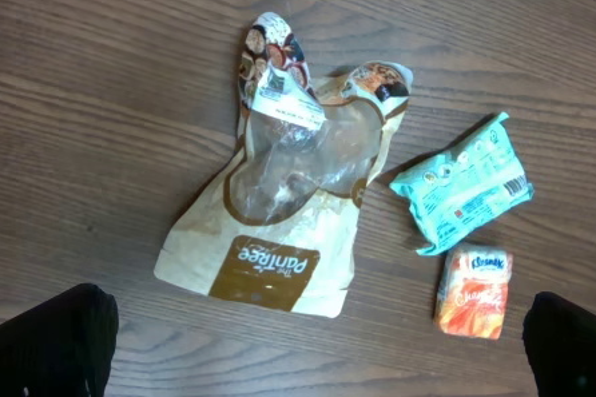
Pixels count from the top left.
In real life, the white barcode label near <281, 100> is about 1.8 inches long.
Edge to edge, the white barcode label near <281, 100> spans 1.0 inches.
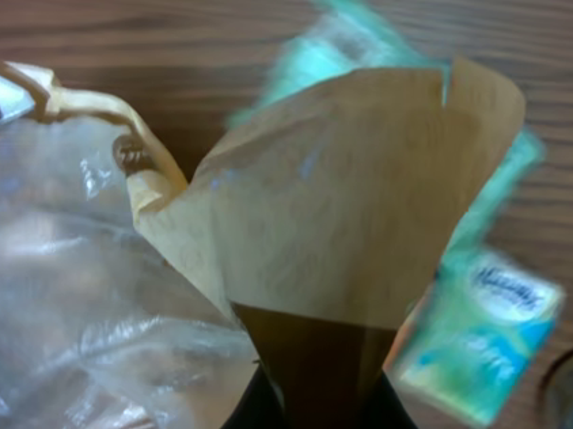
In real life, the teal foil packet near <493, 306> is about 3.0 inches long.
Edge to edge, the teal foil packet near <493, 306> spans 2.0 inches.
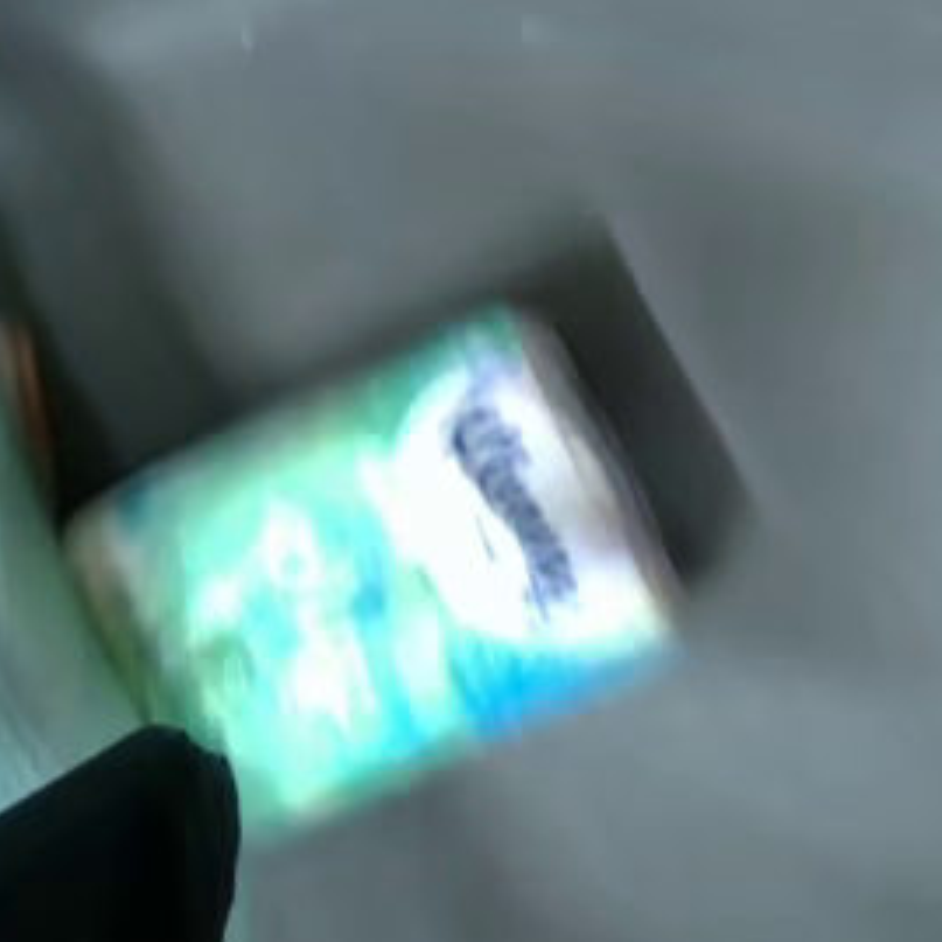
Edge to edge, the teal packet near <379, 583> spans 2.8 inches.
